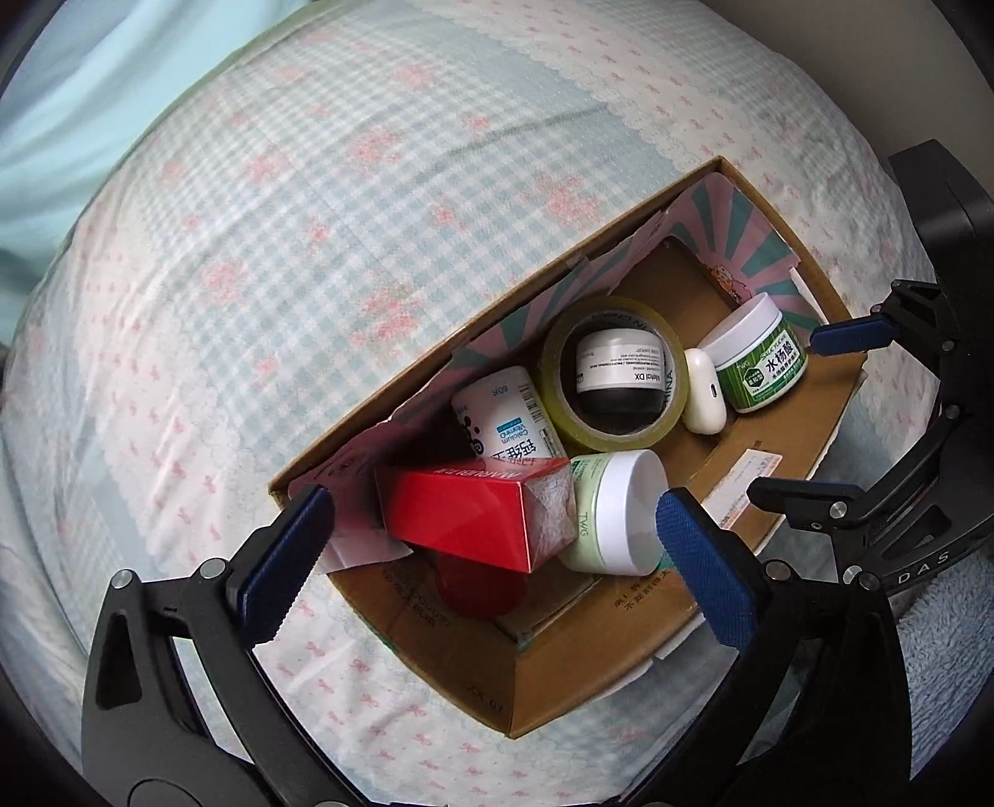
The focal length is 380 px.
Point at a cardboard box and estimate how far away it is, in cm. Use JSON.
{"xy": [621, 651], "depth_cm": 14.6}
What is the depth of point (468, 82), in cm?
28.9
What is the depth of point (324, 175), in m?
0.269
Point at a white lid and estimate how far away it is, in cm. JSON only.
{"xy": [614, 515], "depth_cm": 16.3}
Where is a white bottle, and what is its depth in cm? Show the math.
Location: (503, 428)
Edges: (471, 442), (542, 409)
Size in the image = √((542 − 471)² + (442 − 409)²) = 78 px
Actual size ≈ 4.3 cm
Depth = focal length × actual size ÷ size in the image = 380 × 4.3 ÷ 78 = 20.9 cm
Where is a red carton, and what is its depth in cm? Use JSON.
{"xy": [478, 515], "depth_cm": 15.7}
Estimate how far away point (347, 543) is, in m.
0.163
